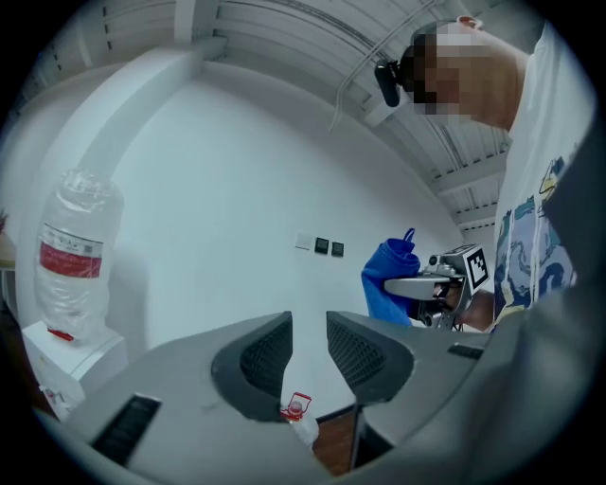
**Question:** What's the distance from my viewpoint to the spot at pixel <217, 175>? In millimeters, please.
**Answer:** Approx. 672 millimeters

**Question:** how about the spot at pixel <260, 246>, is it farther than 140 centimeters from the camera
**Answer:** No

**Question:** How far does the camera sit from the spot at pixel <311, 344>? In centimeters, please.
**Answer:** Approx. 71.5 centimeters

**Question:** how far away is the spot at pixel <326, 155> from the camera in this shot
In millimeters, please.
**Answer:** Approx. 1038 millimeters

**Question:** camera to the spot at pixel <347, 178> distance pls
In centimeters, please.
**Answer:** Approx. 108.4 centimeters

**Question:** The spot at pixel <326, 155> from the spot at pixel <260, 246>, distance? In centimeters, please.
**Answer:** Approx. 88.1 centimeters

